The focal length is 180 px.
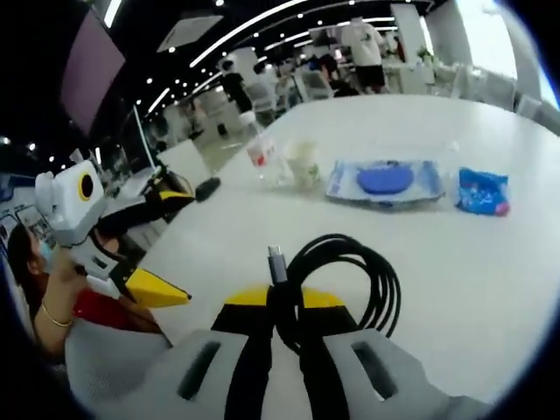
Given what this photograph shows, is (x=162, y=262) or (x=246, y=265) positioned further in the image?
(x=162, y=262)

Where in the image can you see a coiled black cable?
[346,276]

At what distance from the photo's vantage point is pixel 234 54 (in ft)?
12.00

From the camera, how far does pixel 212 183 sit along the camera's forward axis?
52.9cm

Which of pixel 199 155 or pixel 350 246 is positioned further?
pixel 199 155

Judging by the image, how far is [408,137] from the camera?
0.38 metres

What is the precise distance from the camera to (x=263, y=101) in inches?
100.14

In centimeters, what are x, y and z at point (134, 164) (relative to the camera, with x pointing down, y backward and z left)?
(-17.4, -56.3, 61.1)

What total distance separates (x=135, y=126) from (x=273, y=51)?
3.20 meters

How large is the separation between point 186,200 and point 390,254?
0.28 meters

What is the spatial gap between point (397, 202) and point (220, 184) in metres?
0.48

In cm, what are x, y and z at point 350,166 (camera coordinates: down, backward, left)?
(-8.1, -35.6, -13.6)

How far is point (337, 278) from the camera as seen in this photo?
0.22 m

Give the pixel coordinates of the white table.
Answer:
[490,289]

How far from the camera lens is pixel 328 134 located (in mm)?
537

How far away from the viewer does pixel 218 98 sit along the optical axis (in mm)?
4369

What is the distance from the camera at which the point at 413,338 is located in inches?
4.82

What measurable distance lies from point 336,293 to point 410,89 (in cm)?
303.6

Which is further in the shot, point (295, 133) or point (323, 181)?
point (295, 133)
